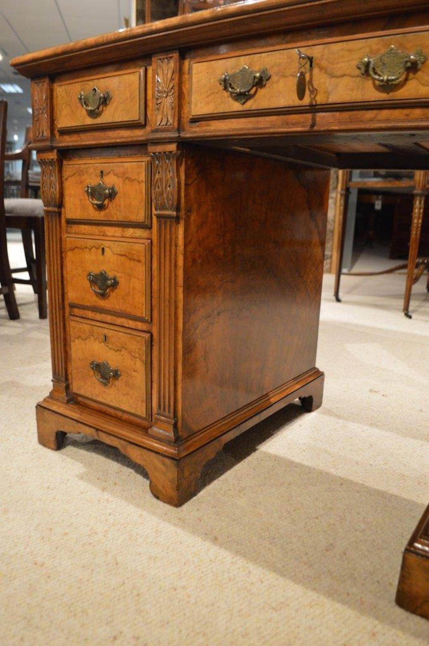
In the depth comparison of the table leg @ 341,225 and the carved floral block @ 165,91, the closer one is the carved floral block.
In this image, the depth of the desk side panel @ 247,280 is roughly 5.3 ft.
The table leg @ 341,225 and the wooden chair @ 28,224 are 4.7 ft apart.
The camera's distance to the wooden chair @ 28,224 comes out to 9.3 ft.
